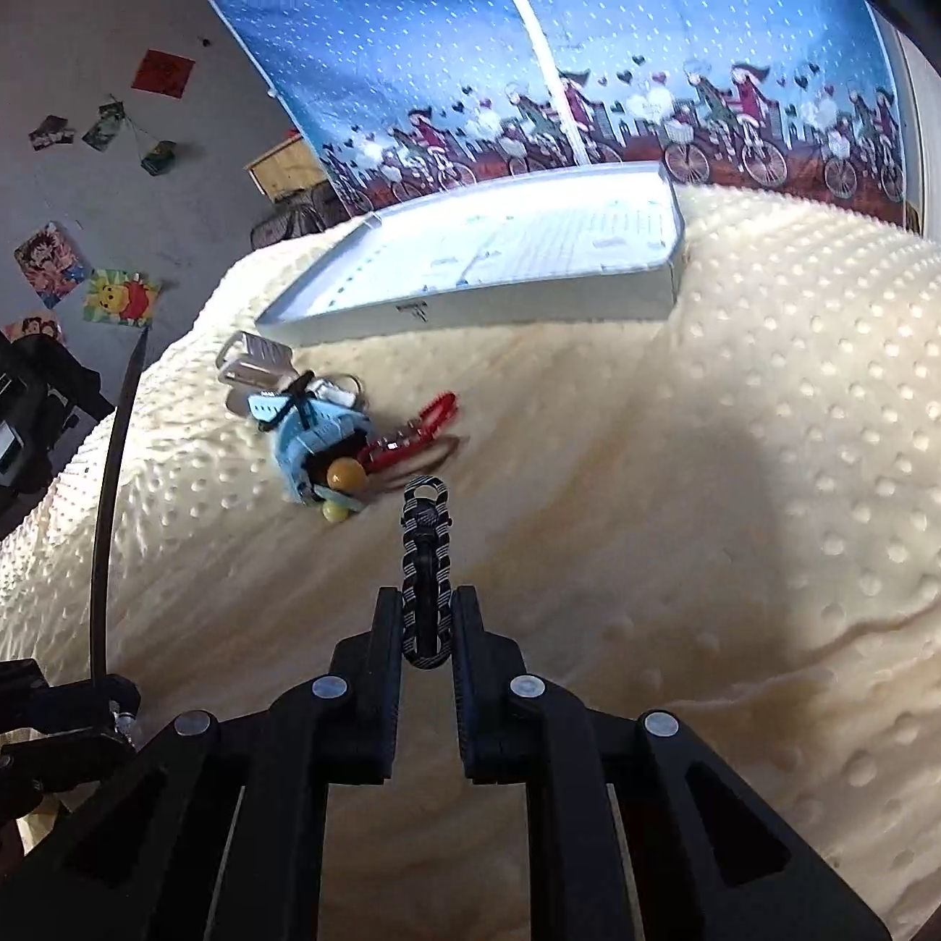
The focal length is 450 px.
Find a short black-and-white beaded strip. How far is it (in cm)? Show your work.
Pixel: (409, 520)
Endpoints: (403, 572), (448, 572)
Span in the image = 448 − 403 = 45 px
True span ≈ 1.3 cm
Depth = focal length × true span / span in the image = 450 × 1.3 / 45 = 13.0 cm
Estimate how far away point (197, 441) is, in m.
0.30
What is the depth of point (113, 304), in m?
1.63
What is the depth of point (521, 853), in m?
0.09
